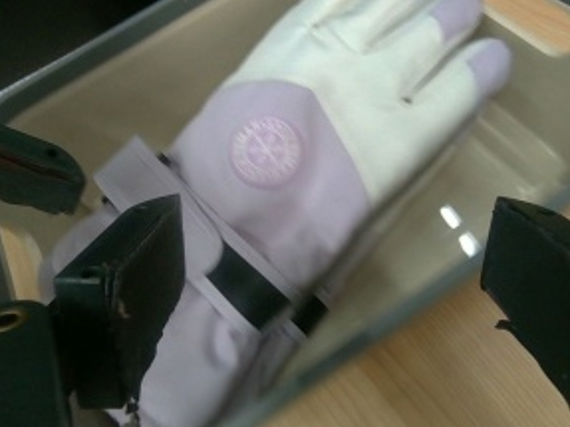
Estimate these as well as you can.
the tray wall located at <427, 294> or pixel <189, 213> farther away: Pixel <189, 213>
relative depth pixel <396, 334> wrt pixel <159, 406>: 0.06 m
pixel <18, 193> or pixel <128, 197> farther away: Pixel <128, 197>
